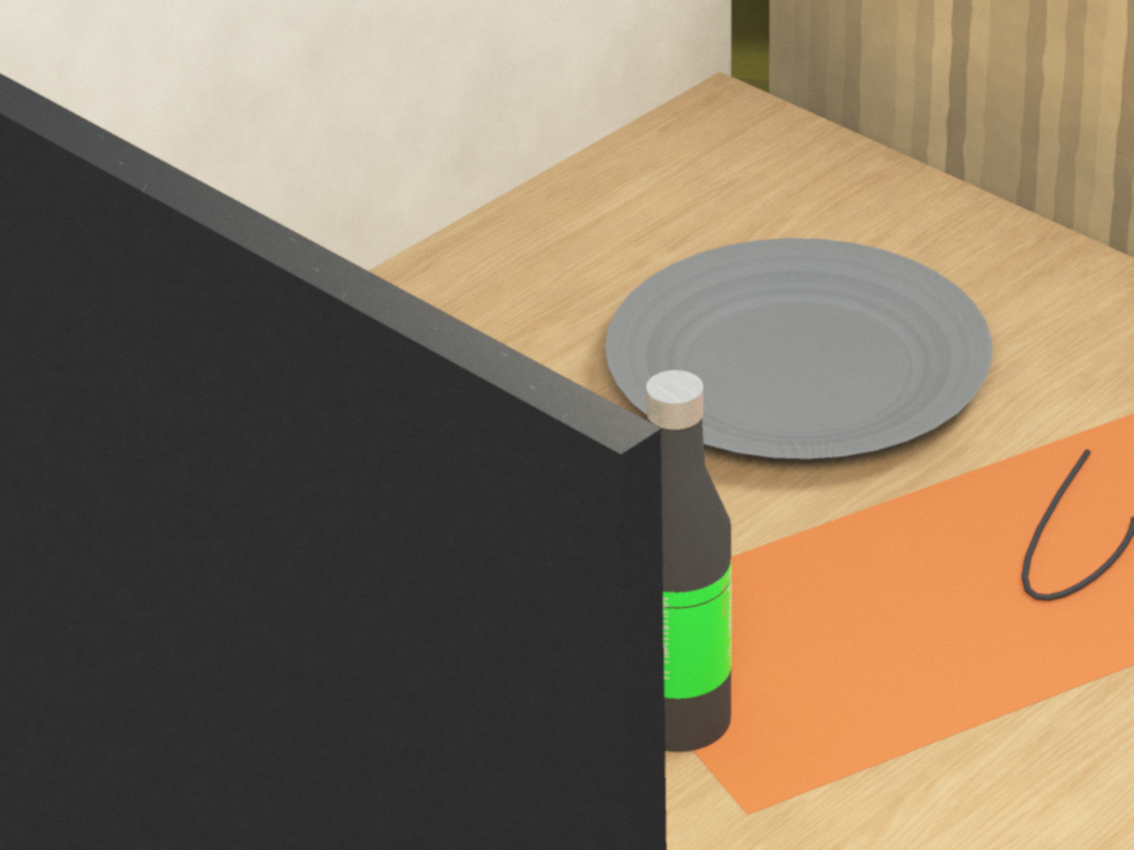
Please tell me the depth of pixel (1020,2) as seen from the camera. No need to be exact.
=> 2.4 meters, roughly.
Is the plate at (805,345) located more distant from the camera compared to the bottle at (692,570)?
=> Yes
What's the z-distance of pixel (245,138) from the camera? No need to be exact.
=> Roughly 2.2 meters from the viewpoint.
Need depth of pixel (1036,240) from the camera. No need to be exact.
=> Somewhere near 2.3 meters.
What's the as-the-crow-flies distance from the plate at (805,345) to the bottle at (692,570)? No need to be exact.
=> Close to 0.4 meters.
Camera distance of pixel (687,288)? No need to be exact.
=> It's about 2.3 meters away.
